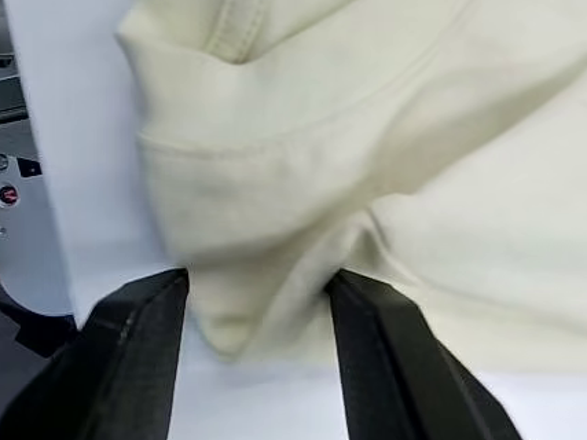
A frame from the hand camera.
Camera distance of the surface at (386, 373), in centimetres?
about 6 centimetres

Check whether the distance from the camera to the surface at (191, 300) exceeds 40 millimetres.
yes

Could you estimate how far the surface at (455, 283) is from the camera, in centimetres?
about 10 centimetres

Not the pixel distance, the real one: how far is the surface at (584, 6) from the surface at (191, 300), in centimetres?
about 11 centimetres

